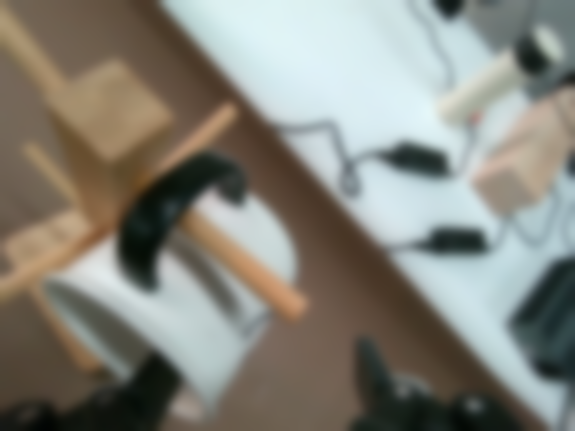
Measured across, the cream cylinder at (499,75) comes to 6.3 cm.
